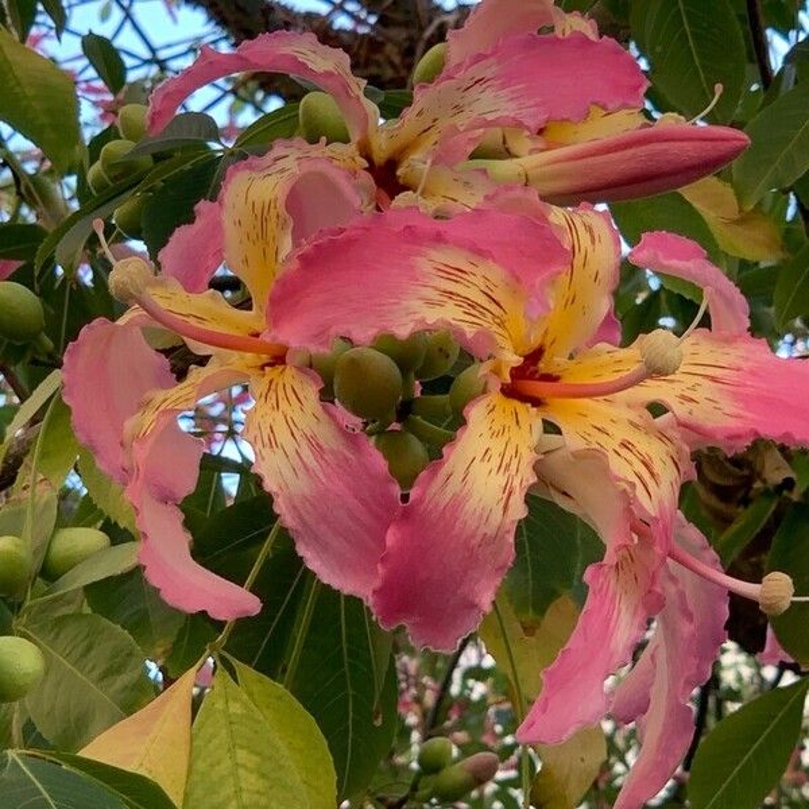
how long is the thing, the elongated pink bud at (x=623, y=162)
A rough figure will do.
74 millimetres.
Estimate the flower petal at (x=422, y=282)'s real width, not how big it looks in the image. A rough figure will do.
28 millimetres.
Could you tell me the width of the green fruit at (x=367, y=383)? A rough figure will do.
18 millimetres.
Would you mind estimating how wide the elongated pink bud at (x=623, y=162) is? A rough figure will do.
16 millimetres.
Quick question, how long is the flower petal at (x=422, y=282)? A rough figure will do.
71 millimetres.
